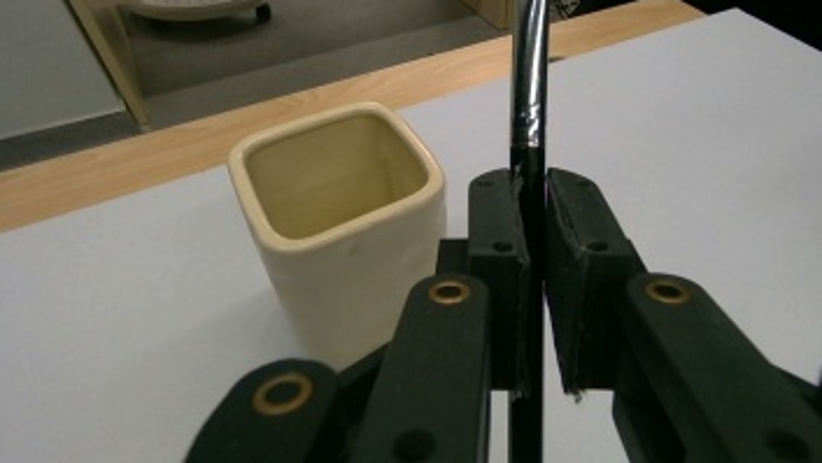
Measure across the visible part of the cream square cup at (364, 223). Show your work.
Real span ~ 7.5 cm
Edges: (266, 264), (442, 191)
Span in pixels = sqrt((442 - 266)**2 + (264 - 191)**2) = 191 px
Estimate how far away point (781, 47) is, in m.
0.535
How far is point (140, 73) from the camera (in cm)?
152.2
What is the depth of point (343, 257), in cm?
20.4
